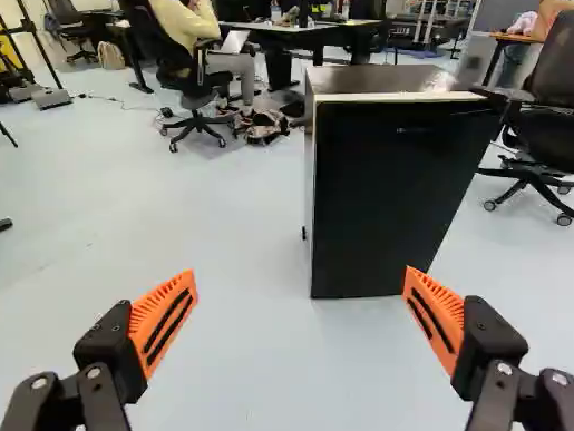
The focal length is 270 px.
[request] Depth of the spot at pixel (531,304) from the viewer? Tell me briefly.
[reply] That's 1.05 m.
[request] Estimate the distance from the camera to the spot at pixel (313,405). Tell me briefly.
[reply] Maybe 0.82 m.
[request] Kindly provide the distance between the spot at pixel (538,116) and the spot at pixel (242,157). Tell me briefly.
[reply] About 1.91 m.
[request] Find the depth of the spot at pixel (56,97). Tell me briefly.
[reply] Around 3.26 m.
